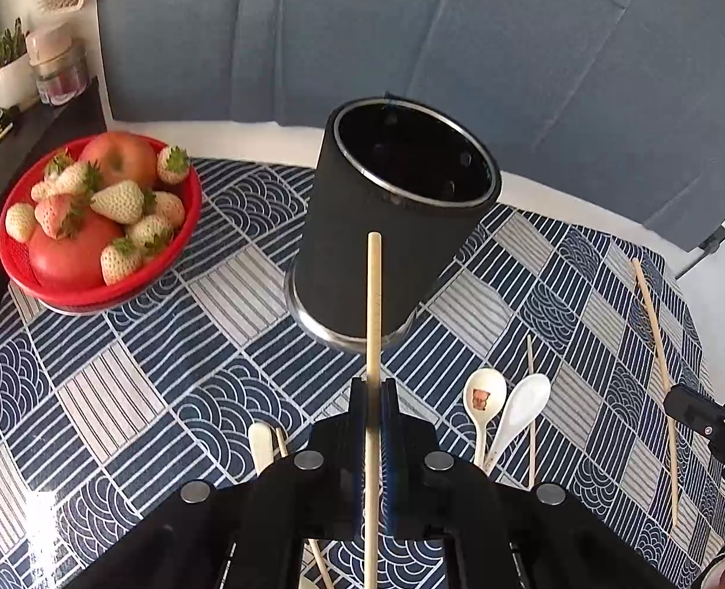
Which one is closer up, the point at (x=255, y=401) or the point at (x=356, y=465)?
The point at (x=356, y=465).

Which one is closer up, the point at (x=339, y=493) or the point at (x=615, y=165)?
The point at (x=339, y=493).

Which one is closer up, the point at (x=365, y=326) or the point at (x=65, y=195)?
The point at (x=65, y=195).

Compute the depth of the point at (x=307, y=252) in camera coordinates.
24.6 centimeters.

